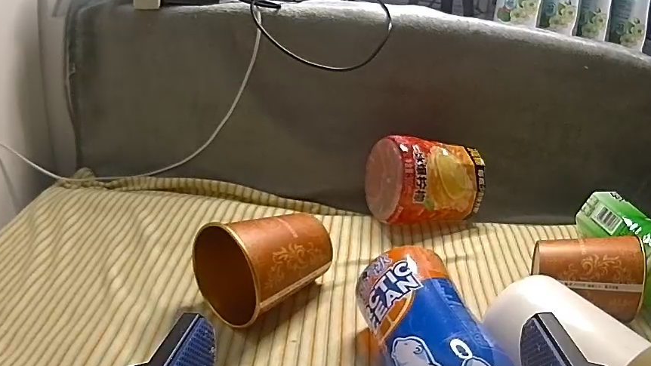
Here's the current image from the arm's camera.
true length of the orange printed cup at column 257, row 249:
9.9 centimetres
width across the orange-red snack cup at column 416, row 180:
7.6 centimetres
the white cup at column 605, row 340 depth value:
21.0 centimetres
